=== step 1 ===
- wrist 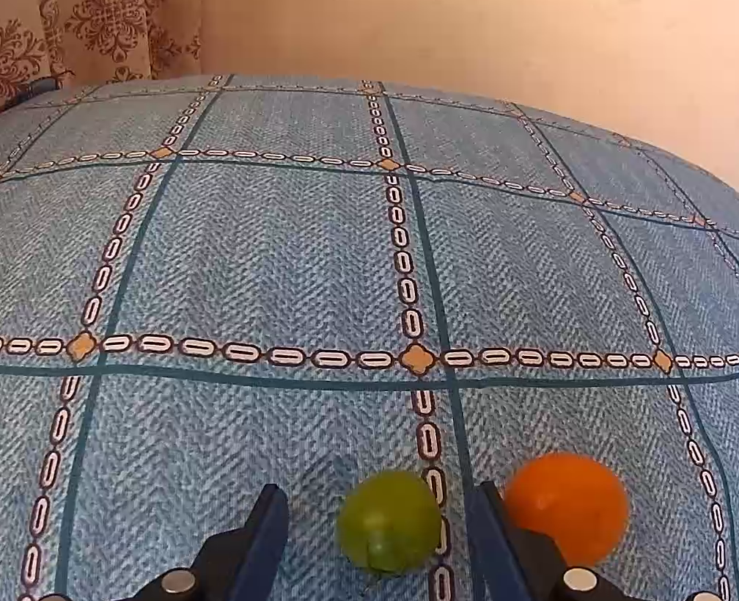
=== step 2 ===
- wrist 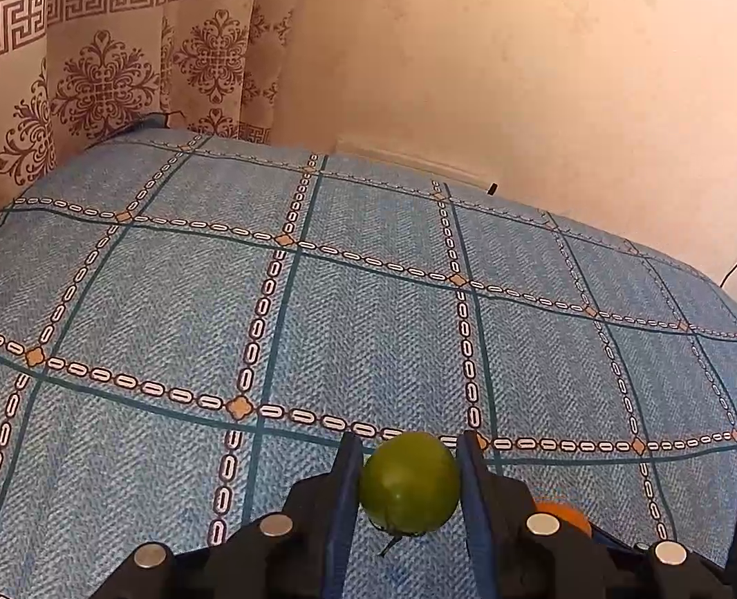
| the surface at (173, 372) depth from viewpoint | 203 mm |
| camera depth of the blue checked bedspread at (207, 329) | 226 mm |
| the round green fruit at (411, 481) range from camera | 101 mm |
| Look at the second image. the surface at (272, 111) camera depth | 924 mm |
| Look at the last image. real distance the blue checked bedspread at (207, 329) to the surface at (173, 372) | 33 mm |
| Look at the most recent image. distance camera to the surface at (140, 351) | 206 mm |
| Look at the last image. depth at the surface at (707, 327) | 353 mm |
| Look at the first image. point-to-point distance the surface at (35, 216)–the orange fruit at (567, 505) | 263 mm |
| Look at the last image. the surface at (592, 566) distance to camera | 56 mm |
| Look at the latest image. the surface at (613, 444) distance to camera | 233 mm |
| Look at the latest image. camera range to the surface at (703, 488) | 212 mm |
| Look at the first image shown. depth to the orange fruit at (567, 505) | 107 mm |
